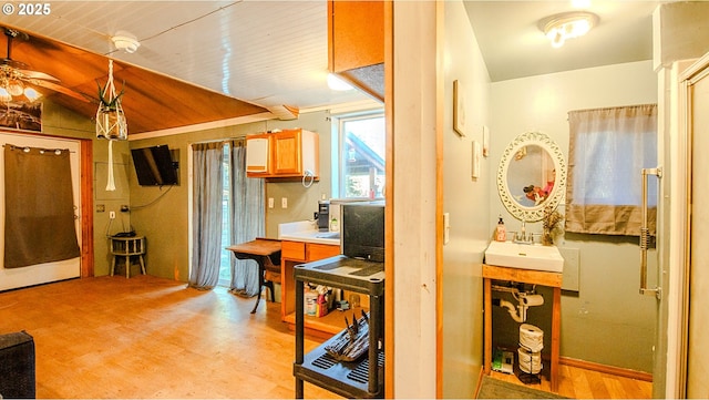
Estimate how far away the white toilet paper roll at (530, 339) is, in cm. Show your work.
Edge pixels: (531, 324), (531, 351)
Physical size ≈ 19.2 cm
Size in the image = 351 − 324 = 27 px
Focal length ≈ 320 px
Distance = focal length × physical size / size in the image = 320 × 19.2 / 27 = 227.6 cm
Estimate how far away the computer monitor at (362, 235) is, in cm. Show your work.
Edge pixels: (362, 201), (362, 258)
Physical size ≈ 26.4 cm
Size in the image = 258 − 201 = 57 px
Distance = focal length × physical size / size in the image = 320 × 26.4 / 57 = 148.2 cm
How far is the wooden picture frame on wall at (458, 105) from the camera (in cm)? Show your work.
Edge pixels: (454, 79), (460, 137)
Physical size ≈ 25.4 cm
Size in the image = √((460 − 454)² + (137 − 79)²) = 58 px
Distance = focal length × physical size / size in the image = 320 × 25.4 / 58 = 140.1 cm
